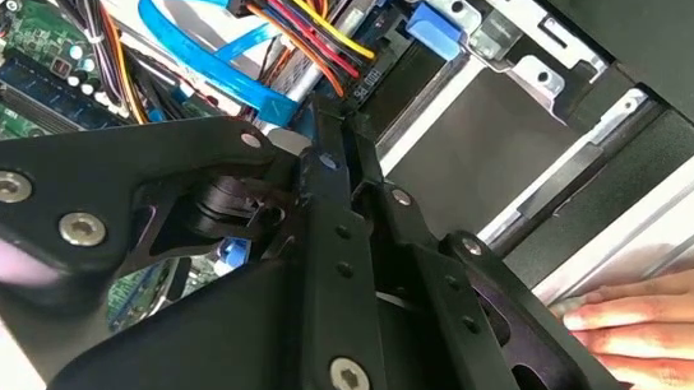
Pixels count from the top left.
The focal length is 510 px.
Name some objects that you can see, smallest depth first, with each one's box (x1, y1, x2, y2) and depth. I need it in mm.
1. blue plastic latch: [407, 3, 463, 61]; 147 mm
2. silver metal bracket: [478, 89, 648, 243]; 150 mm
3. black cable bundle: [126, 47, 188, 120]; 262 mm
4. green circuit board: [107, 264, 170, 331]; 368 mm

